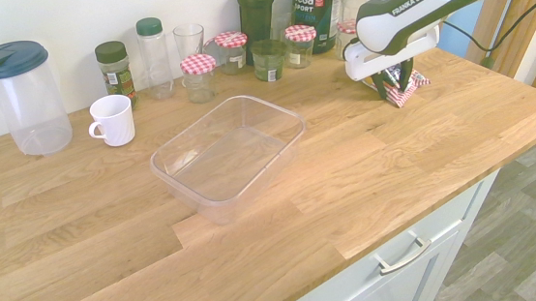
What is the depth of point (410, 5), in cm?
53.0
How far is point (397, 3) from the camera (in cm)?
54.8
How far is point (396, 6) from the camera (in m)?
0.552
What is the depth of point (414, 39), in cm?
61.0
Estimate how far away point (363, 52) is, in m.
0.768
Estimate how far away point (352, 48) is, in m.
0.774
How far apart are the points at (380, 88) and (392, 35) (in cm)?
28.5
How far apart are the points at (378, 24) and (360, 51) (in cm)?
17.7
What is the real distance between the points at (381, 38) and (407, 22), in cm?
5.4
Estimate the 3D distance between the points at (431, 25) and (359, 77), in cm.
21.1
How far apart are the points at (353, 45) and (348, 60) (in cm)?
3.4
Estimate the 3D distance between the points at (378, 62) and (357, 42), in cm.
7.0
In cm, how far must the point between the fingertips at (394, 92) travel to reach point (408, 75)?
5.3
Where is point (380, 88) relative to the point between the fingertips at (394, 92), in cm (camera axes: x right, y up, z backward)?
-4.4, 0.6, 3.3
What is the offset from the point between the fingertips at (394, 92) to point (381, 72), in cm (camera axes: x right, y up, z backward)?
-5.4, 3.9, 6.2
